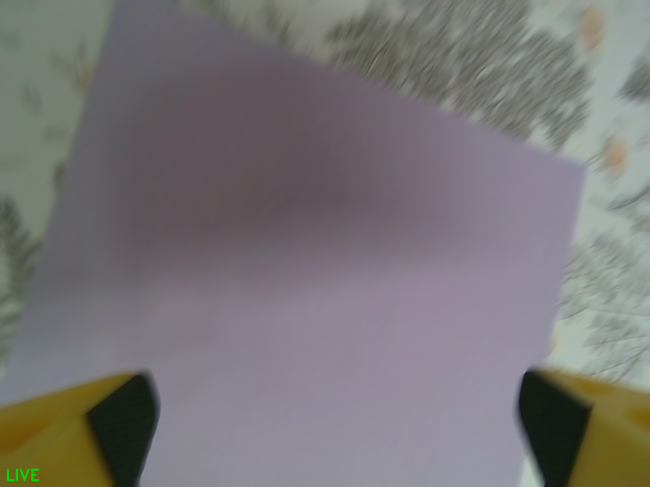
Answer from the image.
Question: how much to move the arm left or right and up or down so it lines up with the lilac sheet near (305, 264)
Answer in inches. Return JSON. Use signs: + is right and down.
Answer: {"right_in": -0.4, "down_in": -0.1}

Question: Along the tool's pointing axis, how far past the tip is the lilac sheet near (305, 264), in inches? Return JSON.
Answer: {"value_in": 2.2}

